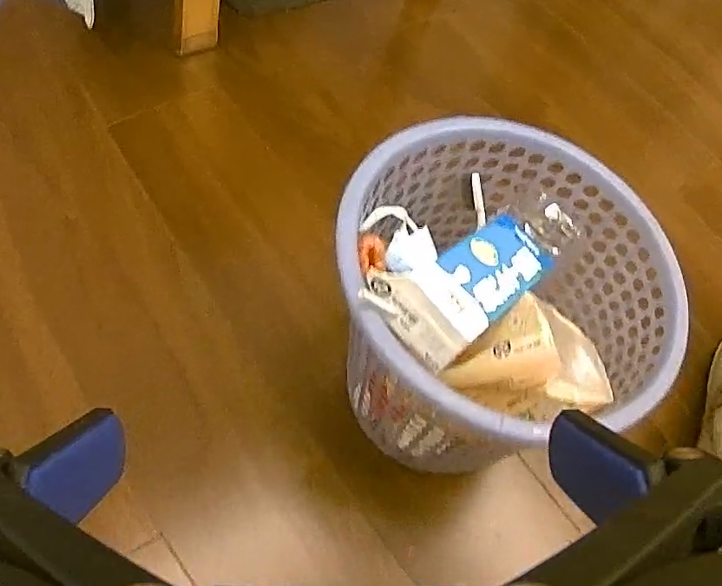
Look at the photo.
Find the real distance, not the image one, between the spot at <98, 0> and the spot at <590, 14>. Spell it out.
seventy-six centimetres
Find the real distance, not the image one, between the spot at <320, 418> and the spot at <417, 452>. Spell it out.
ten centimetres
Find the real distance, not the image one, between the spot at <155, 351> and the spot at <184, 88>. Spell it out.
thirty-two centimetres
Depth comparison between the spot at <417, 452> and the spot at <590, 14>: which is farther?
the spot at <590, 14>
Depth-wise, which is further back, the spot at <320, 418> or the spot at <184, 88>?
the spot at <184, 88>
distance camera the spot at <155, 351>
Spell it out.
fifty-two centimetres
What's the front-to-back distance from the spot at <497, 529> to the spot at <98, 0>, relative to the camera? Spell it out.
twenty-four centimetres
